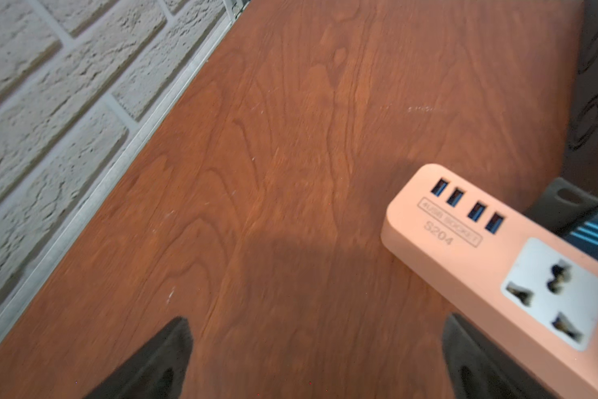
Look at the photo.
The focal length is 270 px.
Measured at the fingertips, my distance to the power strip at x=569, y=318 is 4.2 in.
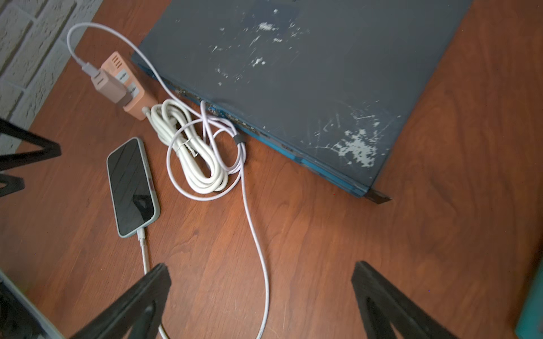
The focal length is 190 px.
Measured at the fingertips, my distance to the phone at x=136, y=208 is 11.3 in.
